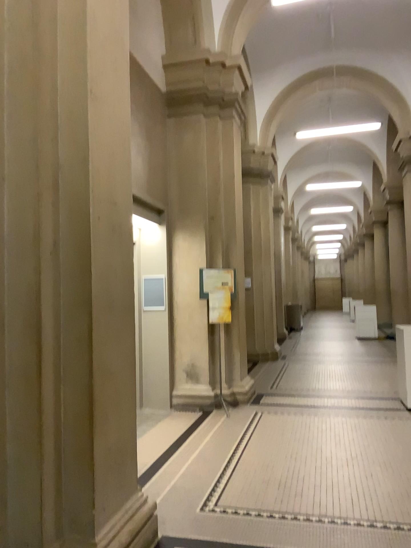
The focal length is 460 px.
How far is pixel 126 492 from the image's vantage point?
2568mm

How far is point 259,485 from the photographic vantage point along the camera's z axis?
346 cm

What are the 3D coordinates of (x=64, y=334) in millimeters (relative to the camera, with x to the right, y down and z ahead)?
(-726, 314, 2336)

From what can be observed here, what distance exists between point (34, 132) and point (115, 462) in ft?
5.83

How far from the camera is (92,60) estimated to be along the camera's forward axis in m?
2.47

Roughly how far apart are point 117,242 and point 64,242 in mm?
371

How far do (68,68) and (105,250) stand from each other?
3.18 feet

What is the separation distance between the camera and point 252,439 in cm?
454

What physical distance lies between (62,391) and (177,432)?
2.73m

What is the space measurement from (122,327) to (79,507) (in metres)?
0.94

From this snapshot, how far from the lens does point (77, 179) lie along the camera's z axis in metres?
2.38

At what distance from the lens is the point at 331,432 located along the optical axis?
183 inches

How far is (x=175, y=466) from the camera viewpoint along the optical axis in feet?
12.7

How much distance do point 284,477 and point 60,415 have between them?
2076mm

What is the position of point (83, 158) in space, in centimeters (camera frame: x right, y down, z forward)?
(-64, -59, 238)

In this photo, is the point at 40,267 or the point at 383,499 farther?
the point at 383,499

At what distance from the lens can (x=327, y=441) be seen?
14.4 feet

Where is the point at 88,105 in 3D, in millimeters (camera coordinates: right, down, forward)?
(-624, -881, 2406)

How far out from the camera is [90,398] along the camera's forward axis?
2324 millimetres
